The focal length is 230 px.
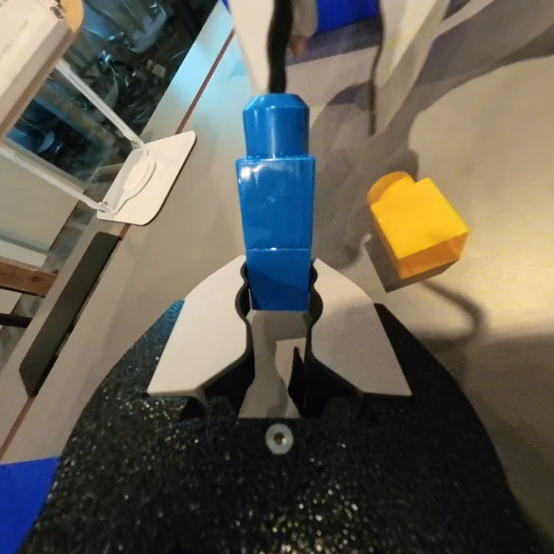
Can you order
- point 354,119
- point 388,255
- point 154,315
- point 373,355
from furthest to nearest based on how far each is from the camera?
point 154,315, point 354,119, point 388,255, point 373,355

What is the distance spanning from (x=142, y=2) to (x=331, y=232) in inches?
150.39

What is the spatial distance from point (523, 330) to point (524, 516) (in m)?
0.072

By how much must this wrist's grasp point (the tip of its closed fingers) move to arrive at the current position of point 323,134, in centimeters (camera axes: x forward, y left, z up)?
(7.7, -4.3, 12.7)

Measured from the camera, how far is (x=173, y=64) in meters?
2.675

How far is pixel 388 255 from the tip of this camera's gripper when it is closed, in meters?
0.072

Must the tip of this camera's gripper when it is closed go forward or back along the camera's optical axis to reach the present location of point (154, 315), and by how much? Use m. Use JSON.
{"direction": "forward", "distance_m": 0.106}

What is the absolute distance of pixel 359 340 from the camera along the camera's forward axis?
0.077 meters

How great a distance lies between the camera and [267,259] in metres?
0.112

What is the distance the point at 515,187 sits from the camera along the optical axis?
0.129 meters

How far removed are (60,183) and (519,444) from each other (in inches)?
19.91

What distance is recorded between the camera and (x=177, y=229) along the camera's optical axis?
0.949 ft

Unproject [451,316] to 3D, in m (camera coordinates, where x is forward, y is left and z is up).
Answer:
(0.123, -0.092, -0.021)

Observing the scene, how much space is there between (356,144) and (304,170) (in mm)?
138

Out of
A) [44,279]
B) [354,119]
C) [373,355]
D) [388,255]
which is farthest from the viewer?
[44,279]

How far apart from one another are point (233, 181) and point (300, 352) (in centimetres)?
20.5

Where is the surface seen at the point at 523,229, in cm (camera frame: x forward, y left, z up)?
(12.1, -12.8, 2.5)

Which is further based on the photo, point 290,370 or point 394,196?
point 290,370

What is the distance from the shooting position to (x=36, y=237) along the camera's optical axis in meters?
2.762

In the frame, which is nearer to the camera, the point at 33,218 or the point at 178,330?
the point at 178,330

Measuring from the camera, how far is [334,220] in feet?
0.591

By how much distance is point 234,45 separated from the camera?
0.413m

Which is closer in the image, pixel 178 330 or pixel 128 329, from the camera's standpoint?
pixel 178 330

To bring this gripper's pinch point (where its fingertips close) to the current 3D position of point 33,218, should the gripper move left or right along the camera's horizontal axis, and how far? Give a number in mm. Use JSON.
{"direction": "left", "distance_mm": 2844}

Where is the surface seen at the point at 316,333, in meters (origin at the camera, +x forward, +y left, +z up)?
(0.080, -0.013, -0.019)

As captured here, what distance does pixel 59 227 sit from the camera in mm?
2911

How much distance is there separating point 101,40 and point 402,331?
13.552 ft
